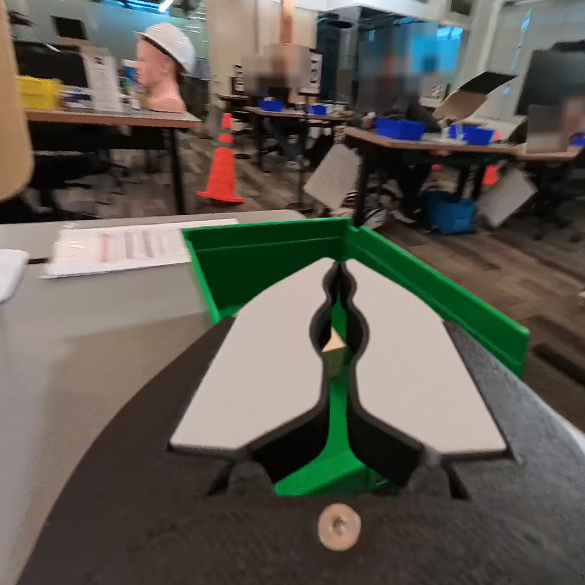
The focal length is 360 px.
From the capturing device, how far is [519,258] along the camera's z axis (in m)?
2.42

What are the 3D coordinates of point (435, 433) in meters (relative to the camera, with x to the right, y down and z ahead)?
(0.028, 0.027, 0.065)

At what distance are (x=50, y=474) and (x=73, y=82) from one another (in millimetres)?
2543

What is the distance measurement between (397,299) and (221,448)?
6.1 centimetres

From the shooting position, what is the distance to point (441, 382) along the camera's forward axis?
7.5cm

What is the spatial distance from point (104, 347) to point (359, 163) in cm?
255.7

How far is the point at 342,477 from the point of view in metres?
0.21

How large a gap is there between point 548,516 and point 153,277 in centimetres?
52.1

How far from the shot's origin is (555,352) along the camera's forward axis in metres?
1.43

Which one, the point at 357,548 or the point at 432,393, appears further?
the point at 432,393

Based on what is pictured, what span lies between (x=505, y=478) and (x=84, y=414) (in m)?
0.33

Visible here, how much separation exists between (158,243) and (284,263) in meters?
0.27

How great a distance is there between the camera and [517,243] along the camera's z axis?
2.69m

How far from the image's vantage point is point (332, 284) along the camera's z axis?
0.12 m

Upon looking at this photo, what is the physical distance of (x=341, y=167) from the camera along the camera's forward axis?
2.66 m

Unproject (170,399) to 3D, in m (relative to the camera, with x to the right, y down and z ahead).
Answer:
(-0.024, 0.022, 0.078)

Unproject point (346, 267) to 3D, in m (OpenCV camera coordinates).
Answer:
(0.019, -0.009, 0.119)

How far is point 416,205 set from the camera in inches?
117.25

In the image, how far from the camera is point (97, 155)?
6.921 feet
